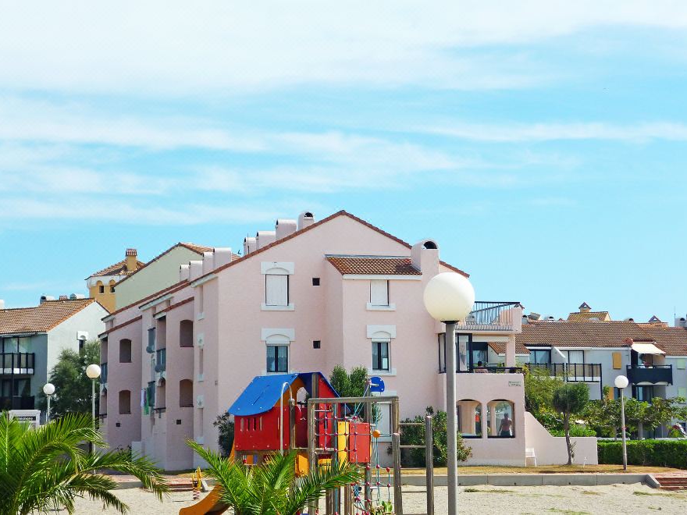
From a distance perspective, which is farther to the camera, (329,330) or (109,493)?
(329,330)

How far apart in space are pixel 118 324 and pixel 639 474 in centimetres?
3537

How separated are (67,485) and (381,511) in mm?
7203

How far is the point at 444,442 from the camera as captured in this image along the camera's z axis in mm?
45488

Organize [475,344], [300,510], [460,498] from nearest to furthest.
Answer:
[300,510] < [460,498] < [475,344]

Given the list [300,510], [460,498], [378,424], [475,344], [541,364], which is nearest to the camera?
[300,510]

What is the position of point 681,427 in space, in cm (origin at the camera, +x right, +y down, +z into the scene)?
(2287, 1153, 7494)

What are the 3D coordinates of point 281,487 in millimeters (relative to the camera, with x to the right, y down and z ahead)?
(-889, 3292, 15893)

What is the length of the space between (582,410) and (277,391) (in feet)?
76.1

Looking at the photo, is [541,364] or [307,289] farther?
[541,364]

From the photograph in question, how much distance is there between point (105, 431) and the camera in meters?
62.8

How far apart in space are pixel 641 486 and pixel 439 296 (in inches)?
1070

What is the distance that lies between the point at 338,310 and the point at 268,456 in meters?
25.3

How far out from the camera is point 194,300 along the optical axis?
173 feet

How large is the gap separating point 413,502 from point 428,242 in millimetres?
18706

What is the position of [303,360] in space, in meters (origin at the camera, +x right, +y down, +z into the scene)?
(-1.78, 4.58, 49.13)

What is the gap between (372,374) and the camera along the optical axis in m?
47.4

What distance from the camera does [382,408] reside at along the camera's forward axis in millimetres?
46870

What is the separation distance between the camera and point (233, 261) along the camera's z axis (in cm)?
4845

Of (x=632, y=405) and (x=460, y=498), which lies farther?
(x=632, y=405)

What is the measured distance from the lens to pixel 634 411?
6077 cm

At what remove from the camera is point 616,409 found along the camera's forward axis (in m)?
55.4

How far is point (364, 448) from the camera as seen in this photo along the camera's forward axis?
72.0 feet
